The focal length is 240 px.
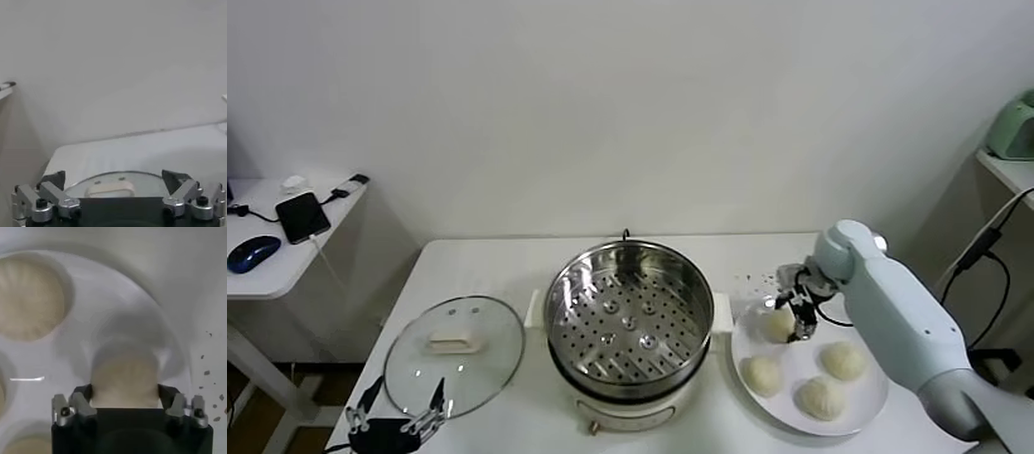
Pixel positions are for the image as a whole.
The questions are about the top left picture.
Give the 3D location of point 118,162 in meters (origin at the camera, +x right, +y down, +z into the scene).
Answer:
(0.013, 0.123, 0.607)

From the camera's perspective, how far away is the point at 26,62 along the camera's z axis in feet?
2.28

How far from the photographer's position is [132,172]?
0.56 m

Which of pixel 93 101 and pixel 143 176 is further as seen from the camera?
pixel 93 101

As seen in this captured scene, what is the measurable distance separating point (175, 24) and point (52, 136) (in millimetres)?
486

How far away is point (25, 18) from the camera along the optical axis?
656 millimetres

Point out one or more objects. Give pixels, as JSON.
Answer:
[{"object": "round glass lid", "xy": [104, 190]}]

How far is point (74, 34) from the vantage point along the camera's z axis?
666 millimetres

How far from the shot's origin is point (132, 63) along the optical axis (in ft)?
2.26

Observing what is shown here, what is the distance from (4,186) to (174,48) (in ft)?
2.37

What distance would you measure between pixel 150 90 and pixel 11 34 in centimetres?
42.8

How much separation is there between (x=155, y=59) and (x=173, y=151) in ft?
0.84

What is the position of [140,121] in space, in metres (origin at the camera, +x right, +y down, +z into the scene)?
(0.081, 0.024, 0.743)

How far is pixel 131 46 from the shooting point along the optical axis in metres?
0.67

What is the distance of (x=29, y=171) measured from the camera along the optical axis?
81.2cm

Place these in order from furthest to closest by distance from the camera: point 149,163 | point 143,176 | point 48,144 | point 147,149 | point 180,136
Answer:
point 48,144
point 180,136
point 147,149
point 149,163
point 143,176

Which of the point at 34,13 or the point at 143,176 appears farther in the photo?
the point at 34,13

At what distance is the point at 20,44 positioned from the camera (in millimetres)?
680
